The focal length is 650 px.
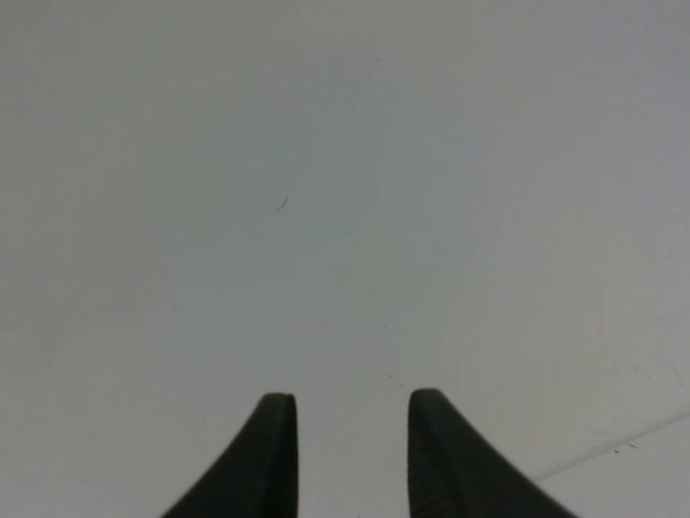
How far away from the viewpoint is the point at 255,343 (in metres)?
0.850

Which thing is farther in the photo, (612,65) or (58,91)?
(58,91)

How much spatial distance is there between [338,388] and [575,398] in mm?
286

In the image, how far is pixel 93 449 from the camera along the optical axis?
0.925 m

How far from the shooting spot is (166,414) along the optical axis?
0.894 meters

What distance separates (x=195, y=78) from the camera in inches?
31.19

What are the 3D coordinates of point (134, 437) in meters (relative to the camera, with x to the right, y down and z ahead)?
(-0.297, 0.251, 0.909)

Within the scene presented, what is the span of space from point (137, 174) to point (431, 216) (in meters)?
0.376

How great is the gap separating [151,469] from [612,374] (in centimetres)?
62.4

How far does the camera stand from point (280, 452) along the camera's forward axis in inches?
3.62

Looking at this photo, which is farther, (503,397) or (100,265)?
(100,265)

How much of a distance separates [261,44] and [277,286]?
29.5 cm

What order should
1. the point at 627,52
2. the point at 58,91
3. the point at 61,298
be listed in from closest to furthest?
1. the point at 627,52
2. the point at 58,91
3. the point at 61,298

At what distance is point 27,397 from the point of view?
923mm

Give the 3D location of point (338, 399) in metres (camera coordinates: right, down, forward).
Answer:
(-0.009, 0.182, 0.841)

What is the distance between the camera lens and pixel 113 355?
2.921 ft

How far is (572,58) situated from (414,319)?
0.341 m

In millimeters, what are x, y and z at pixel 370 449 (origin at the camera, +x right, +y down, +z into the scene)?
(33, 246, 841)

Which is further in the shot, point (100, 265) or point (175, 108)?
point (100, 265)

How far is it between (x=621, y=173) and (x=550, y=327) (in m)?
0.189

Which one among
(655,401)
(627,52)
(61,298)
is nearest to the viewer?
(627,52)

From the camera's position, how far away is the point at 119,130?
0.819 m

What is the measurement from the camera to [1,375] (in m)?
0.920
